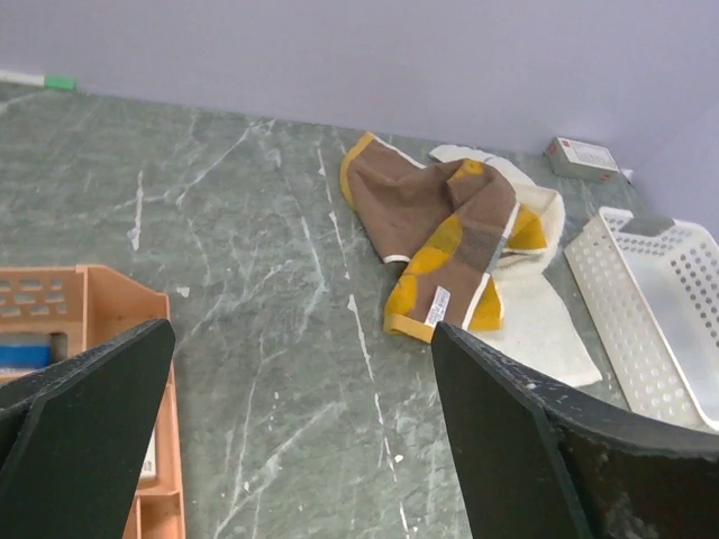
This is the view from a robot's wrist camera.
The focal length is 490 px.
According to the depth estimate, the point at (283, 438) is 423mm from the camera.
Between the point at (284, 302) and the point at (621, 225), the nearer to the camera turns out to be the point at (284, 302).
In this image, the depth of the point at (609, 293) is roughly 640mm.
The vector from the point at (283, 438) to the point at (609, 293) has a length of 456mm.
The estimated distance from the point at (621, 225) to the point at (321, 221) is 425mm.
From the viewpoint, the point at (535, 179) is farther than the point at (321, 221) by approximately 223mm.
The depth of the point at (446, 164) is 650mm.
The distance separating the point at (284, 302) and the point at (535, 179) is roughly 502mm.
